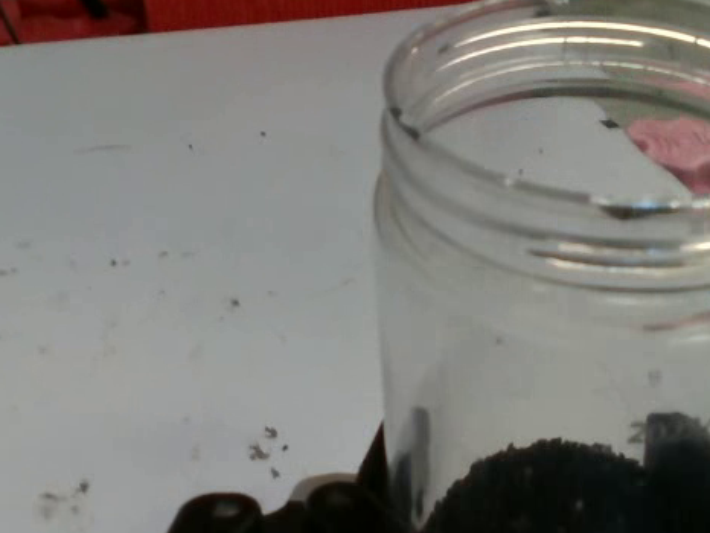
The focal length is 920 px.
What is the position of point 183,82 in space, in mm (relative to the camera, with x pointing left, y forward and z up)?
(112, 609, 120)

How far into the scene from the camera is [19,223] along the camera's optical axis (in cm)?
47.9

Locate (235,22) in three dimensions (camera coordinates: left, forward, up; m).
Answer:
(0.094, 0.737, 0.193)

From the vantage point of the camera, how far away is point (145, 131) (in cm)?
55.6

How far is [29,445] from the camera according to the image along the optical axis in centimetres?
35.1

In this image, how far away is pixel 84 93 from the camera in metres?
0.60

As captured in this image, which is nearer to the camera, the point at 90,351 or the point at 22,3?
the point at 90,351

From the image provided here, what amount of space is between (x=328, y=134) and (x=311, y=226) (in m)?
0.10

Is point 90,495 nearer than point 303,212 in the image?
Yes

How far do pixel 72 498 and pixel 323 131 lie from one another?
0.932 feet

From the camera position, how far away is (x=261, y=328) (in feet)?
1.32

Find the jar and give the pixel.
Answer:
(608, 276)

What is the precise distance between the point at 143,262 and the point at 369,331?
12.2 centimetres

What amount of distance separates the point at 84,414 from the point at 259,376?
0.07 m

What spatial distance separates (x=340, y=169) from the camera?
1.673 feet

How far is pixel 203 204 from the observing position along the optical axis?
19.11 inches

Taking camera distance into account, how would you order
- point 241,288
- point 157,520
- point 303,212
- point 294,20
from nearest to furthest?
1. point 157,520
2. point 241,288
3. point 303,212
4. point 294,20

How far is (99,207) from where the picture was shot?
487 millimetres
